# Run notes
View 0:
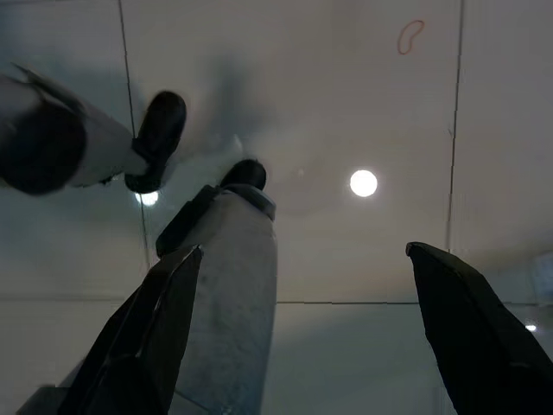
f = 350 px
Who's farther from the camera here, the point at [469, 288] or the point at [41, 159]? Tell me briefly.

It's the point at [41, 159].

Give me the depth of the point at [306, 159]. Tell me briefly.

I'd estimate 607 millimeters.

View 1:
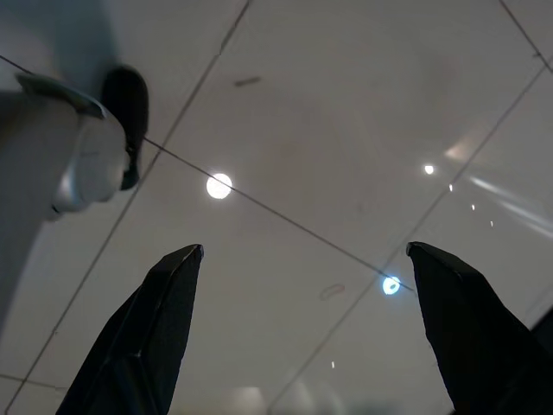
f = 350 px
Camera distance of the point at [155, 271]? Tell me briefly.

89 millimeters or so.

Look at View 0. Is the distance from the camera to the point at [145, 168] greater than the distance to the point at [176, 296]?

Yes

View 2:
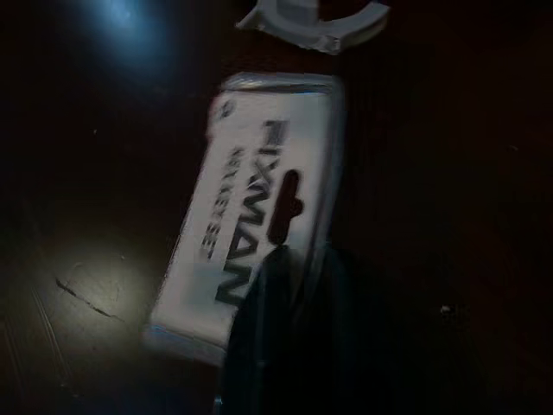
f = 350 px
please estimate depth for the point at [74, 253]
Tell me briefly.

136 millimeters from the camera.

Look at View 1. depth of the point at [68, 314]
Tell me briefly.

668 millimeters, roughly.

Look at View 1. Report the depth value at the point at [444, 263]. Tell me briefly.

Its depth is about 89 millimeters.

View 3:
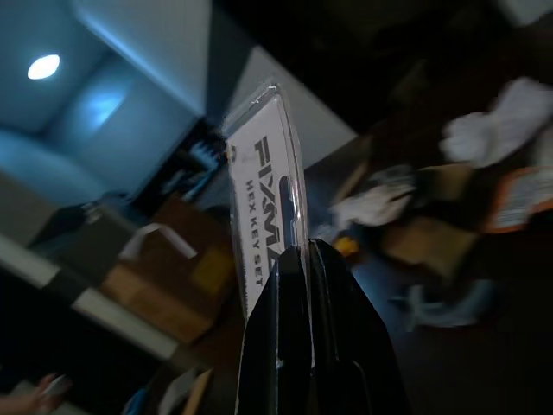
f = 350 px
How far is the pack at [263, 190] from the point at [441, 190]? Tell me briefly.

My estimate is 252 millimeters.

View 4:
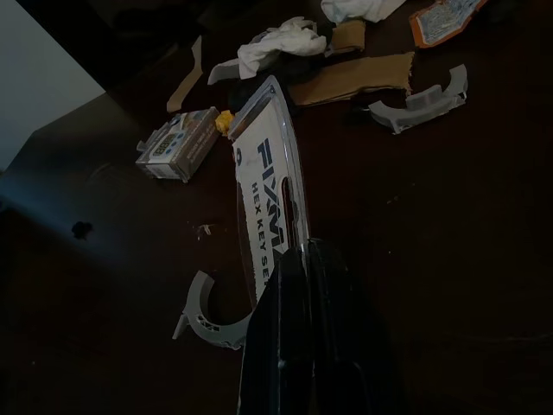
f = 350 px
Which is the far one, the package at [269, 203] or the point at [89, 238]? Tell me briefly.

The more distant is the point at [89, 238].

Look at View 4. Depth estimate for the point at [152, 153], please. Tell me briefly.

Roughly 346 millimeters from the viewpoint.

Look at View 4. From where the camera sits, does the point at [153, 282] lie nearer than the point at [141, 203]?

Yes

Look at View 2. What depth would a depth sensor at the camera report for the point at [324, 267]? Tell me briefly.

95 millimeters from the camera.

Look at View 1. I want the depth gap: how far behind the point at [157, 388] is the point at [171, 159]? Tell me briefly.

Looks like 541 millimeters.

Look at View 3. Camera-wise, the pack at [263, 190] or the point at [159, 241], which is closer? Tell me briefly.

The pack at [263, 190].

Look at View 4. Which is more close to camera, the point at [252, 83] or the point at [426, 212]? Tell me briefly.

The point at [426, 212] is closer to the camera.

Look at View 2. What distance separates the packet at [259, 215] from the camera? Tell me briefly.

About 121 millimeters from the camera.

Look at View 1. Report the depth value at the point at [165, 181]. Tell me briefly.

The point at [165, 181] sits about 628 millimeters away.

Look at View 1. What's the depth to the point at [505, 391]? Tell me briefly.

66 millimeters or so.

